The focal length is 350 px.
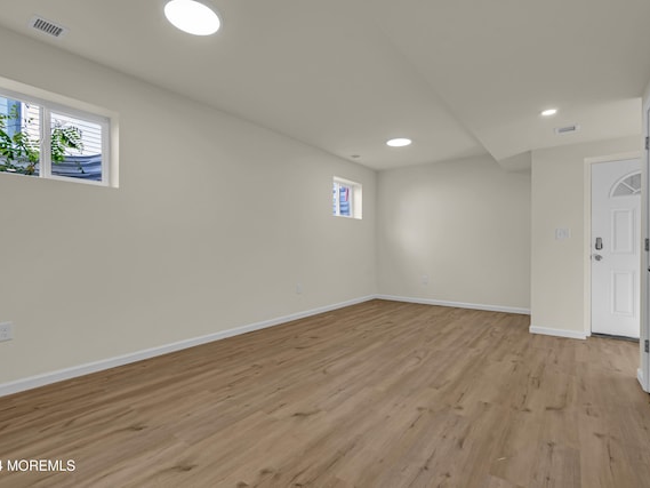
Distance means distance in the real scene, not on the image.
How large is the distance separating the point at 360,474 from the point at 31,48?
352 cm

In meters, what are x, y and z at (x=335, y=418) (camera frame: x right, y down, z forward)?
(0.06, 1.07, 2.11)

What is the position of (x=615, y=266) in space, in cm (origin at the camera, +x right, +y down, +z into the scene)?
(333, 26, 395)

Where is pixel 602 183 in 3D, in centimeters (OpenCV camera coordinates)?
(322, -70, 399)

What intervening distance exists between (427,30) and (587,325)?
3.88 metres

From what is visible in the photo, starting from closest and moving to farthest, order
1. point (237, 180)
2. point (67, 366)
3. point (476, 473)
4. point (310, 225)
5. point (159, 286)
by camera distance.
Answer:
point (476, 473)
point (67, 366)
point (159, 286)
point (237, 180)
point (310, 225)

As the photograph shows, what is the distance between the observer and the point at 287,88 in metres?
3.29

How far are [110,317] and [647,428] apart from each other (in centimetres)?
385

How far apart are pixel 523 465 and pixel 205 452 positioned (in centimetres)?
158

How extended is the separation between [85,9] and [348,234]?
177 inches

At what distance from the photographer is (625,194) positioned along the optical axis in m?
3.89

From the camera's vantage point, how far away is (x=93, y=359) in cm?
283

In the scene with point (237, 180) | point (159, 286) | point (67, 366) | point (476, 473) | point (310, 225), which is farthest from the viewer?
point (310, 225)

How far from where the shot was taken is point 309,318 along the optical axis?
4990mm

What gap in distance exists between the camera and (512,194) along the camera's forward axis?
5.40m

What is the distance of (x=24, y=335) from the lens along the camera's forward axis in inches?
98.3

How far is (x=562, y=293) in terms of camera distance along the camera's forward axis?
13.3ft

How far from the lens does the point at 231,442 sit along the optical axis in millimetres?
1855

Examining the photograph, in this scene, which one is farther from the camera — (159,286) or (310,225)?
(310,225)

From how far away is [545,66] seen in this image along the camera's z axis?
2367mm

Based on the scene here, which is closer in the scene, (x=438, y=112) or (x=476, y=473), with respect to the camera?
(x=476, y=473)

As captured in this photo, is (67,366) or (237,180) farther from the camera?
(237,180)

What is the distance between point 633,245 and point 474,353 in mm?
2262
